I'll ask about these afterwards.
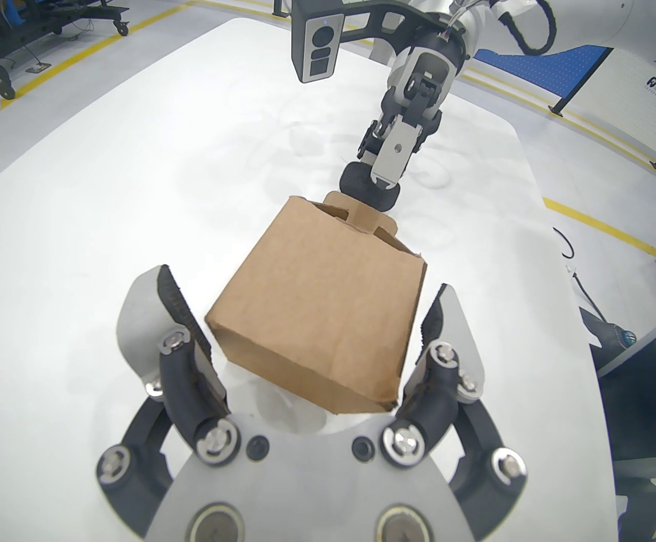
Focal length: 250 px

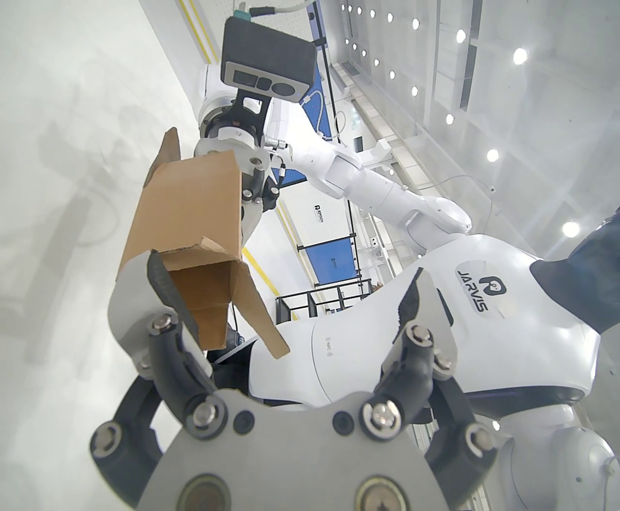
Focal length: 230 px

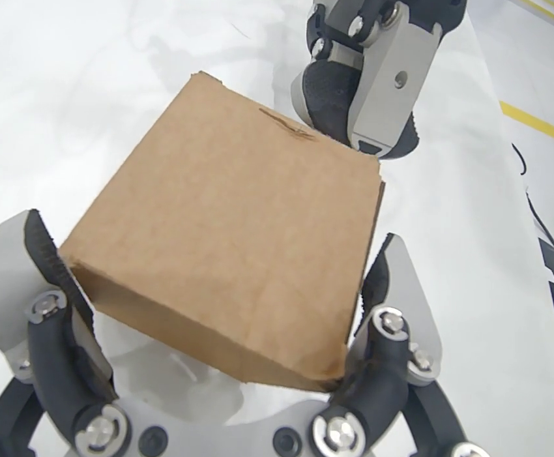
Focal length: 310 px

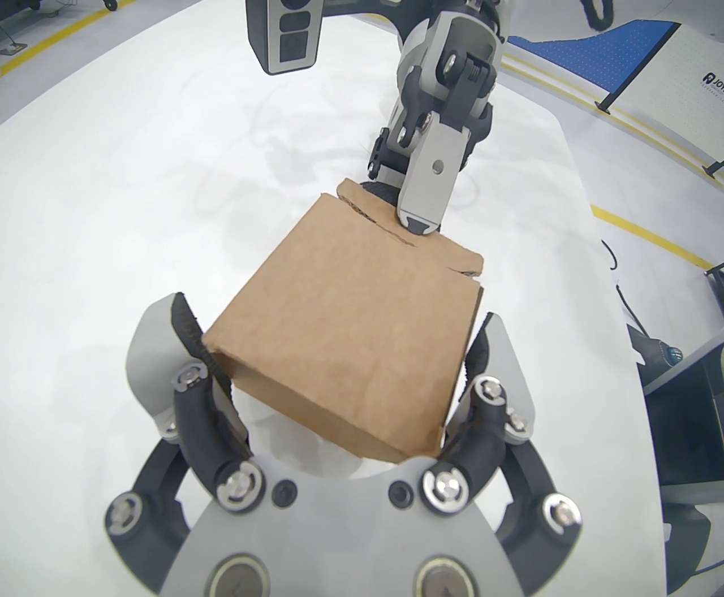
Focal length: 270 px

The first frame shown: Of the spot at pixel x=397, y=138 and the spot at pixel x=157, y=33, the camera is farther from the spot at pixel x=157, y=33.
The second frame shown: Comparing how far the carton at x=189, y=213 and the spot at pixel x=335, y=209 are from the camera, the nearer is the carton at x=189, y=213.
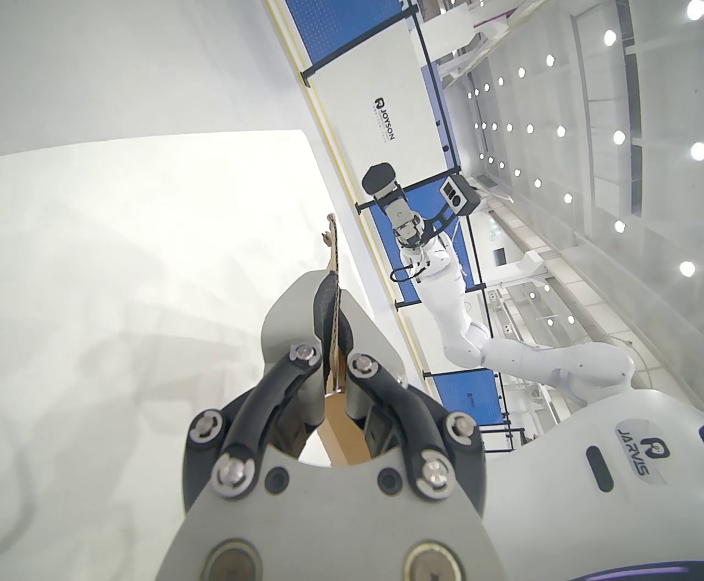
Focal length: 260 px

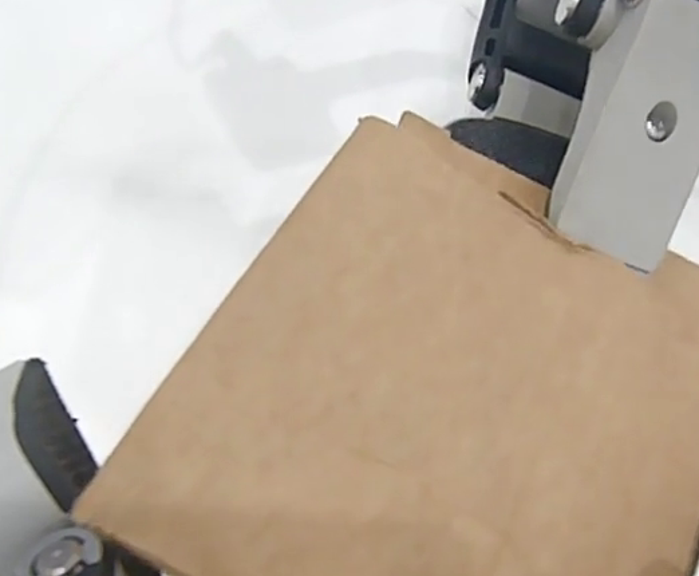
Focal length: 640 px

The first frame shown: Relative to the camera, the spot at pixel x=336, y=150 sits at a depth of 30 cm.
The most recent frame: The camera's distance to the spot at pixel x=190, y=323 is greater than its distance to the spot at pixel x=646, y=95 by 9 cm.
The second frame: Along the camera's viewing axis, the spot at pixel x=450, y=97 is 377 cm out.
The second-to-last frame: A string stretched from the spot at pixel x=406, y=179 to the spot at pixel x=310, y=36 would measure 166 cm.
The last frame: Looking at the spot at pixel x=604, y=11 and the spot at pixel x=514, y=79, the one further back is the spot at pixel x=514, y=79.
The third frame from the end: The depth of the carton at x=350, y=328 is 11 cm.
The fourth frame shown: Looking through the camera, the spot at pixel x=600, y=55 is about 198 cm away.
